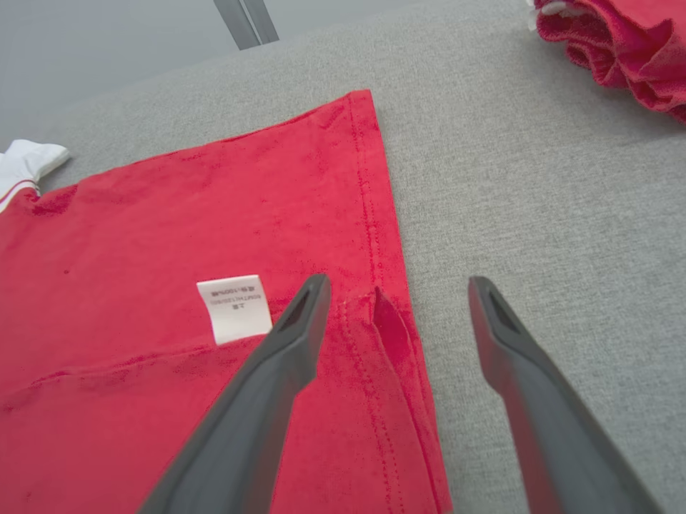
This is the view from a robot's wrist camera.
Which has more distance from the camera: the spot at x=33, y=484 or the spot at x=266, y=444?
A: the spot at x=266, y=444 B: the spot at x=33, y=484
B: the spot at x=33, y=484
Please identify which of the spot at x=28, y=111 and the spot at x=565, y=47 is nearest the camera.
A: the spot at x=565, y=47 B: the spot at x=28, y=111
A: the spot at x=565, y=47
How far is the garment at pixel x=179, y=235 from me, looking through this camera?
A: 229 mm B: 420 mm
A: 229 mm
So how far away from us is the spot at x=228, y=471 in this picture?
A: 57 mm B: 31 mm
A: 57 mm
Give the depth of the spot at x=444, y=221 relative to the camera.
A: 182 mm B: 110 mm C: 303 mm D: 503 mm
A: 182 mm
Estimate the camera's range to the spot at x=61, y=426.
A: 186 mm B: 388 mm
A: 186 mm
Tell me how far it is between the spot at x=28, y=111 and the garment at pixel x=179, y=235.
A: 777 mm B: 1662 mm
A: 777 mm
